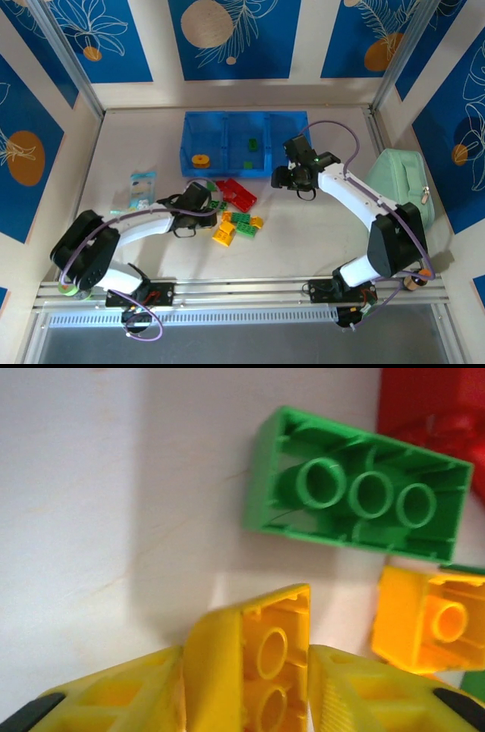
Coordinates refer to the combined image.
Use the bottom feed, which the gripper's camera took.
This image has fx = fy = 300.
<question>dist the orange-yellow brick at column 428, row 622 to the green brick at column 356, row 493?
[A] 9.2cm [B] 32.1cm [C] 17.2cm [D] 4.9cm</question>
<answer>D</answer>
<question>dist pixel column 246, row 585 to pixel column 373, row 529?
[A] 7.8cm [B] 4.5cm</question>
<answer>B</answer>
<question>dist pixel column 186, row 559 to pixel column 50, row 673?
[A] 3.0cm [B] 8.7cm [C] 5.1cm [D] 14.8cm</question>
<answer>C</answer>
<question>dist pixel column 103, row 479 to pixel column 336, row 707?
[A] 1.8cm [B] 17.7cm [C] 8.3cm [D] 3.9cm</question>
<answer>C</answer>
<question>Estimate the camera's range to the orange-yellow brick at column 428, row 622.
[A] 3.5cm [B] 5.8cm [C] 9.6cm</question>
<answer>C</answer>
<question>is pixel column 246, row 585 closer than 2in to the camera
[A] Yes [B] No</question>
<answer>B</answer>
